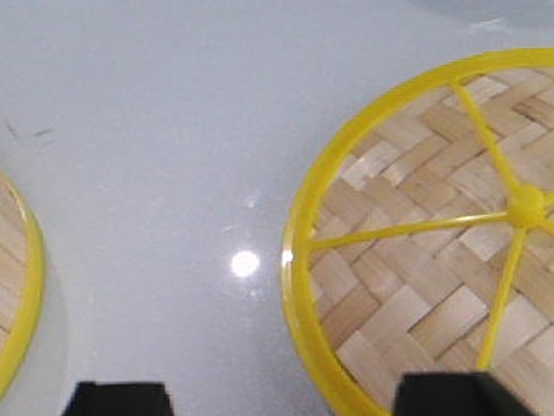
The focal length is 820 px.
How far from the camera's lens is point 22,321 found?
1.321ft

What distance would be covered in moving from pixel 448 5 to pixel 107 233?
229 millimetres

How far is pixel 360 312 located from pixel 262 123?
0.14 metres

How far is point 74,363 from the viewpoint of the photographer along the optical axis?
0.40m

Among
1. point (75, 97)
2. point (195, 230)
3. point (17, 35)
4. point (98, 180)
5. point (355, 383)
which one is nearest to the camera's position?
point (355, 383)

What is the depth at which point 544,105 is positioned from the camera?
379 mm

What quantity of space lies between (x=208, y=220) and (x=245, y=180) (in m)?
0.03

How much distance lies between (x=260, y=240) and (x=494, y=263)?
12.6 centimetres

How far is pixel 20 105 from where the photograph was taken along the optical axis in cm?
50.5

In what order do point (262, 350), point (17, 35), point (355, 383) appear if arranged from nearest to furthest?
point (355, 383) → point (262, 350) → point (17, 35)

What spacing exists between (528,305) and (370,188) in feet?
0.30

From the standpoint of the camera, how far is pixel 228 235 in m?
0.42

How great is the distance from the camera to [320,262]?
14.61 inches

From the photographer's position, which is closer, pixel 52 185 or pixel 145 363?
pixel 145 363

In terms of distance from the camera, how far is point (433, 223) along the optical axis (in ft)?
1.16

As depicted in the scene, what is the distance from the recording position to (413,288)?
0.34 m

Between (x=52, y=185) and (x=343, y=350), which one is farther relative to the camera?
(x=52, y=185)

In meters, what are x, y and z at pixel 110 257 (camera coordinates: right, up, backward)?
(-0.088, -0.026, -0.430)

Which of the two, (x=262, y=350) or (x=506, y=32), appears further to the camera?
(x=506, y=32)

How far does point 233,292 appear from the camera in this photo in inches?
15.81

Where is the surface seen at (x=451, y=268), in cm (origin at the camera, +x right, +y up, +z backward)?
(7.2, -2.5, -34.0)

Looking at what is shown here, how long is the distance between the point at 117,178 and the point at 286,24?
13.7cm

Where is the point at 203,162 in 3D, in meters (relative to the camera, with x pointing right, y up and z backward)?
(-0.040, 0.025, -0.449)
